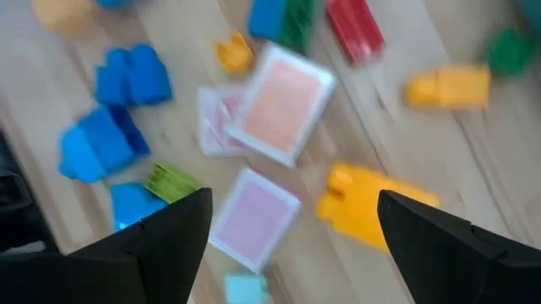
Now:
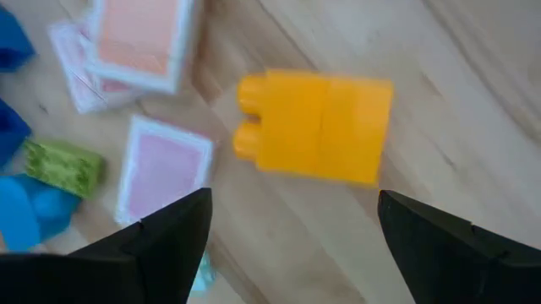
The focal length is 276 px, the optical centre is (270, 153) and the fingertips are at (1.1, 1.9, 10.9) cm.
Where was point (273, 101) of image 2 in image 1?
[357, 189]
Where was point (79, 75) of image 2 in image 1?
[213, 129]
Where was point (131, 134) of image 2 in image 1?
[238, 179]
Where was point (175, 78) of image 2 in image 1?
[293, 157]
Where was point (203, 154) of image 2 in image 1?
[290, 208]
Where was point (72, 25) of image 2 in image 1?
[216, 94]
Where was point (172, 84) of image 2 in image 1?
[290, 160]
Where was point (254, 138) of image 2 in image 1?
[335, 208]
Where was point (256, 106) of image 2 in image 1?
[343, 188]
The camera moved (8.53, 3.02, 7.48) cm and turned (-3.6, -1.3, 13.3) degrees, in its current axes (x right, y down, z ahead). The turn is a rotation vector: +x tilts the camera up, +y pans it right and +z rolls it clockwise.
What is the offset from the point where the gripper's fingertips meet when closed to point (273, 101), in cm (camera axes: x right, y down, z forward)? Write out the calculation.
In image 1: (357, 189)
Lens distortion: small
With the camera's turn undone = (357, 189) rotated by (3.6, 1.3, -13.3) degrees = (368, 150)
Disparity in x = 368 - 273 = 95 px
Pixels from centre = 368 - 270 = 98 px
Depth = (focal length * move right - pixels from centre * move ahead) / disparity = (276 * 8.53 - 98 * 7.48) / 95 = (2354.28 - 733.04) / 95 = 1621.24 / 95 = 17.1 cm
Right of the camera = (x - centre x) * depth / focal length = (273 - 270) * 17.1 / 276 = 0.2 cm
Down from the camera = (y - centre y) * depth / focal length = (101 - 153) * 17.1 / 276 = -3.2 cm
From the fingertips = (right, down, depth) - fingertips = (0.2, -3.2, 17.1) - (1.1, 1.9, 10.9) = (-0.9, -5.1, 6.2) cm
Would the fingertips close on that exact spot? no
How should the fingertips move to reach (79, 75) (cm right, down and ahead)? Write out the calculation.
In image 1: (213, 129)
Lens distortion: small
With the camera's turn undone = (213, 129) rotated by (3.6, 1.3, -13.3) degrees = (213, 125)
Disparity in x = 213 - 79 = 134 px
Pixels from centre = 213 - 270 = -57 px
Depth = (focal length * move right - pixels from centre * move ahead) / disparity = (276 * 8.53 - (-57) * 7.48) / 134 = (2354.28 - (-426.36)) / 134 = 2780.64 / 134 = 20.8 cm
Right of the camera: about -14.6 cm
Down from the camera: about -5.9 cm
From the fingertips = (right, down, depth) - fingertips = (-14.6, -5.9, 20.8) - (1.1, 1.9, 10.9) = (-15.7, -7.8, 9.9) cm
Would the fingertips close on that exact spot? no
